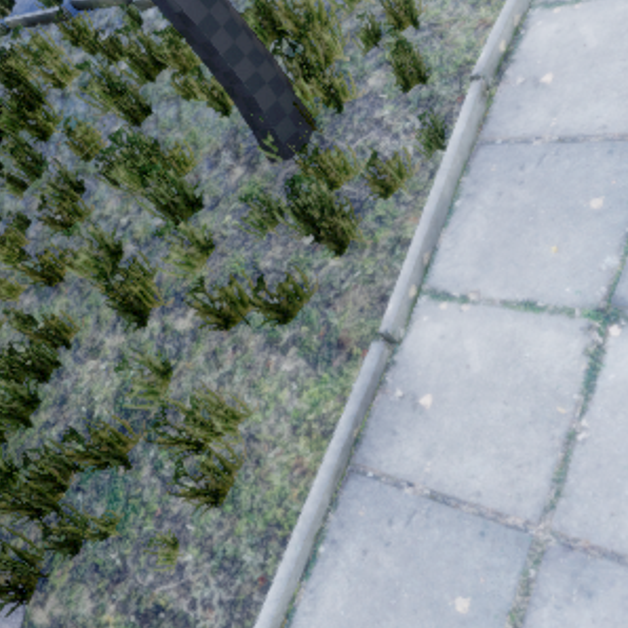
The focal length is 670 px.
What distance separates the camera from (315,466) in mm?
3483

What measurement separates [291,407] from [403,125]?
76.3 inches

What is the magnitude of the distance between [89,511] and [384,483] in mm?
2053

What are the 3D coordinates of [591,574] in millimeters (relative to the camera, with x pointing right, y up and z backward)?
(1079, -1016, -2591)

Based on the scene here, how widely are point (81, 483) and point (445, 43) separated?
3736 mm

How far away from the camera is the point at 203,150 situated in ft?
17.7

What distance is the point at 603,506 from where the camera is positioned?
106 inches

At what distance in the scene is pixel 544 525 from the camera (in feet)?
9.07

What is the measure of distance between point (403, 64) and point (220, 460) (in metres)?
2.69

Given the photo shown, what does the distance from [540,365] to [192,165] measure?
10.9 ft

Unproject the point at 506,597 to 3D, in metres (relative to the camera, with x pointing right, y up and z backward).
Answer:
(0.79, -1.16, -2.71)

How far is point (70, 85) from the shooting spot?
731 cm

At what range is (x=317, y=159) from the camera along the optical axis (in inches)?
162

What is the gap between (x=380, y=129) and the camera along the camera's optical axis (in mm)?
4422

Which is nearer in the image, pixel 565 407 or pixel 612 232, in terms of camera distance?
pixel 565 407

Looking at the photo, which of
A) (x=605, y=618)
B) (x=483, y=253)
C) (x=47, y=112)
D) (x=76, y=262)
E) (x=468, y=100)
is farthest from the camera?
(x=47, y=112)

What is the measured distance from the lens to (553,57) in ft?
12.9

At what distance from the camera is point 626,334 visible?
9.71 ft

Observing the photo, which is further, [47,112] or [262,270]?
[47,112]

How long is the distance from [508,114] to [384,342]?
5.10 feet

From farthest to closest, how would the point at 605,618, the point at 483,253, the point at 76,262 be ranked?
the point at 76,262 > the point at 483,253 > the point at 605,618

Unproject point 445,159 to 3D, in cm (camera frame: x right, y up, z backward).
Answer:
(74, 86, -381)

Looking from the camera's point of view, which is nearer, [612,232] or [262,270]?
[612,232]
